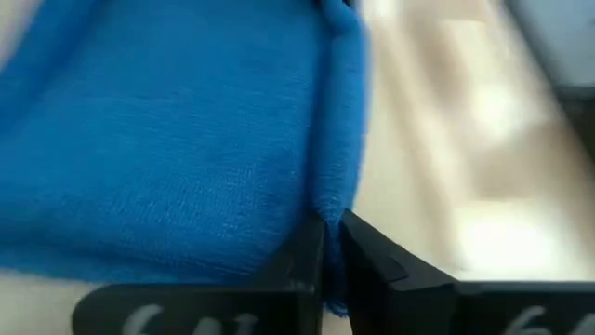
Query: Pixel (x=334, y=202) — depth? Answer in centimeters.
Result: 10.5 centimeters
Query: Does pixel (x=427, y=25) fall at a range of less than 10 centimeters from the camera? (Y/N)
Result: N
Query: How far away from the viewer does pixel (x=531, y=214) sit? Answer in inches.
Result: 5.4 inches
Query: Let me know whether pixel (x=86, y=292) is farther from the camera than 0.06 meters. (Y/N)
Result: Y
